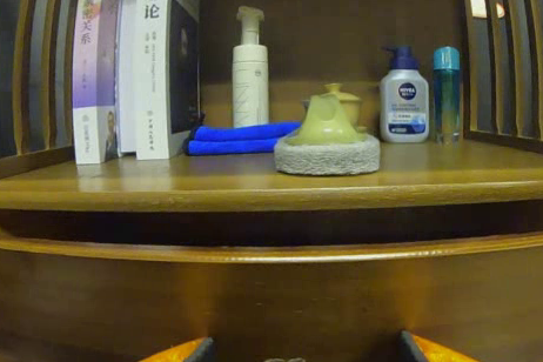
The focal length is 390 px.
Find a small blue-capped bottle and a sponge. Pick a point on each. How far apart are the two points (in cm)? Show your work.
Small blue-capped bottle: at (446, 57), depth ≈ 44.5 cm
Sponge: at (315, 160), depth ≈ 24.1 cm
Difference in the image plane ≈ 24.5 cm
Depth difference = 44.5 - 24.1 = 20.4 cm
Straight-line distance = sqrt(difference in the image plane^2 + depth difference^2) = sqrt(24.5^2 + 20.4^2) = 31.9 cm
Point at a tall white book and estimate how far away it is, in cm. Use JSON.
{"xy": [168, 121], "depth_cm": 36.2}
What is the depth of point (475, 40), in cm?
49.6
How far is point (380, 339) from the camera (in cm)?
14.3
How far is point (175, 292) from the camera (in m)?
0.14
